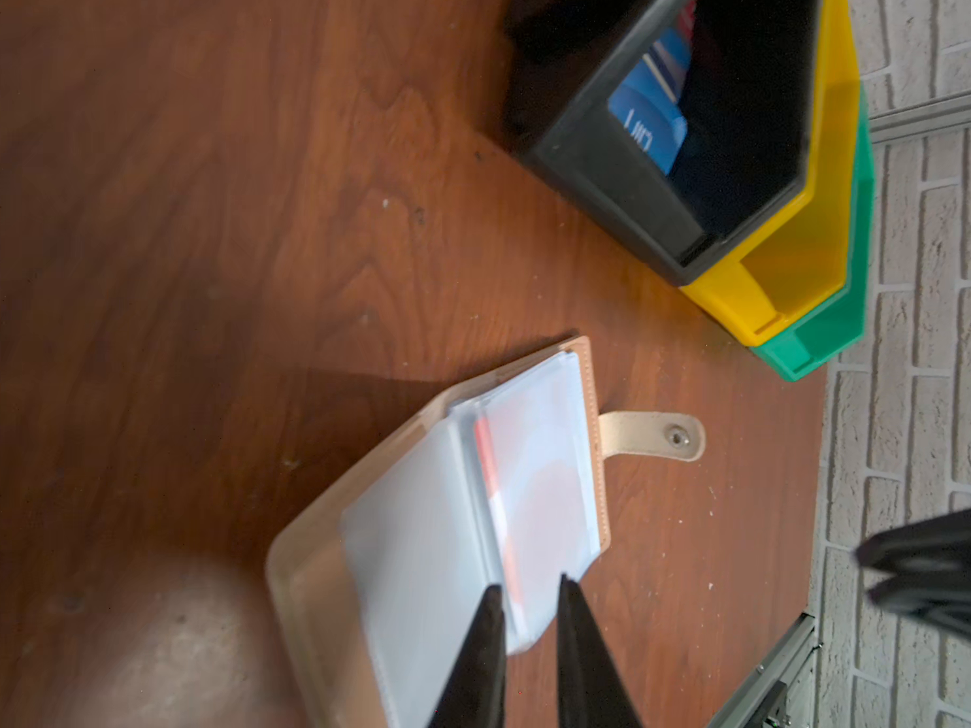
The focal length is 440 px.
Is the yellow bin at (x=794, y=269) positioned less than 10 centimeters from the arm's fingertips?
no

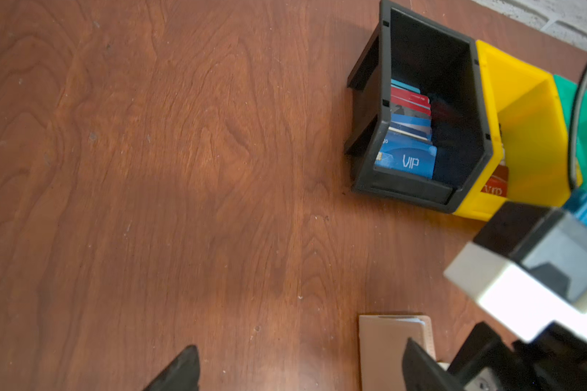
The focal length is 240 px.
Is the black bin at (x=384, y=102) positioned less than 30 centimeters from the arm's fingertips?
yes

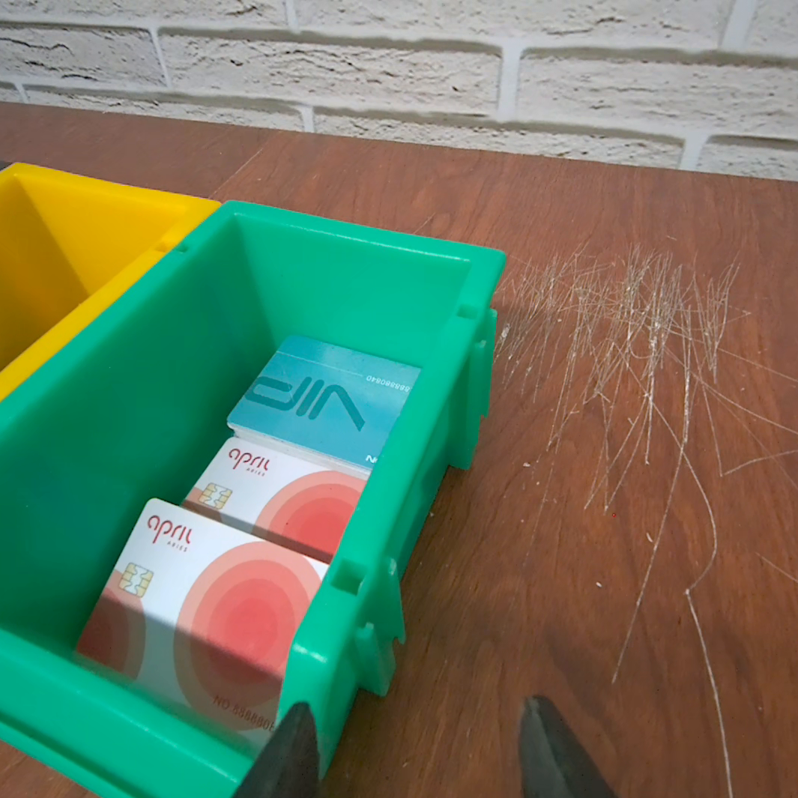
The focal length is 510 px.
Is the teal VIP card at (x=325, y=398) positioned less than 30 centimeters from the arm's fingertips?
yes

